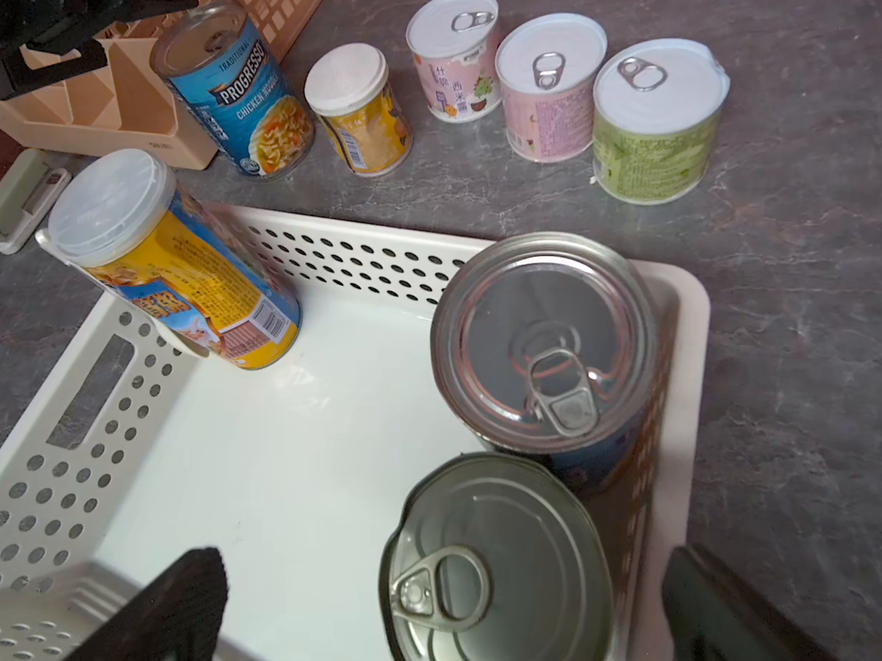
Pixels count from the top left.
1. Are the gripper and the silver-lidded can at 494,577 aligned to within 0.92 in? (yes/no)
No.
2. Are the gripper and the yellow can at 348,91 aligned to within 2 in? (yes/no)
No.
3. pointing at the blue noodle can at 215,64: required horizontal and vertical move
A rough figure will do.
Left 7 in; up 3 in.
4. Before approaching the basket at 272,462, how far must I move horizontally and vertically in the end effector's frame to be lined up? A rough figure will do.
Left 4 in; down 5 in.
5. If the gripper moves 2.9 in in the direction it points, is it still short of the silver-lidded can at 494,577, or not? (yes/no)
No.
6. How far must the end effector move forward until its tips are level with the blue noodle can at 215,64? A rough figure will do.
Around 13 in.
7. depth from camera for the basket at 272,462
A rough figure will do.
Around 12 in.
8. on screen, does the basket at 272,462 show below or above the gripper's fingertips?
Above.
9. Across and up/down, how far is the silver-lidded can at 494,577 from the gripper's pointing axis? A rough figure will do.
Right 1 in; down 2 in.
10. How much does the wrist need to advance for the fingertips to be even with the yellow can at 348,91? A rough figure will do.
Around 13 in.
